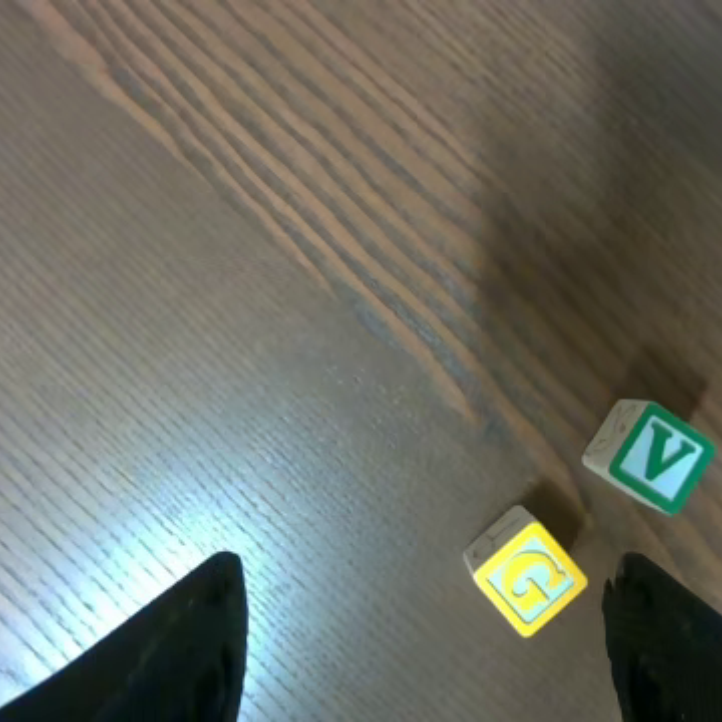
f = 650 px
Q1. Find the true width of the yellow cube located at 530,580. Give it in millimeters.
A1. About 36 mm.

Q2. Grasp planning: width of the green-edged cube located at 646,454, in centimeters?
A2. Close to 3.8 cm.

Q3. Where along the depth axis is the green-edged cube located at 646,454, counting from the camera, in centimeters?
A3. It's about 22.8 cm away.

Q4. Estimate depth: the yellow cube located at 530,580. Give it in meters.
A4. That's 0.225 m.

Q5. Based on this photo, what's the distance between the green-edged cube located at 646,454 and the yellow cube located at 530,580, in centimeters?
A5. Close to 6.0 cm.

